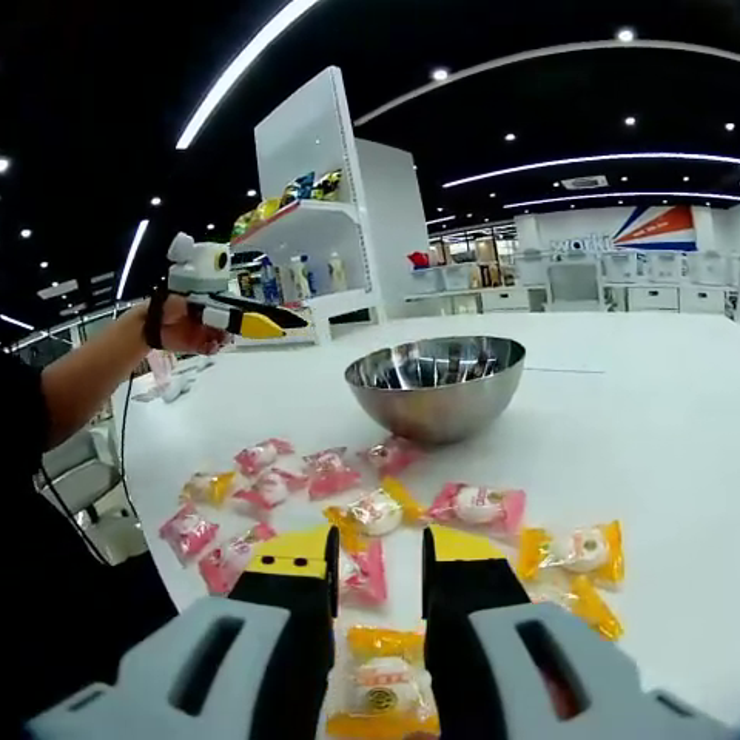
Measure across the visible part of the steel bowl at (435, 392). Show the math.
Physical size ≈ 15.7 cm
Edge pixels: (352, 390), (515, 390)
Apparent size = 515 - 352 = 163 px
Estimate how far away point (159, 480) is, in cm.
34.9
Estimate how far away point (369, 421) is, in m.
0.443
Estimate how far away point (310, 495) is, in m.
0.286
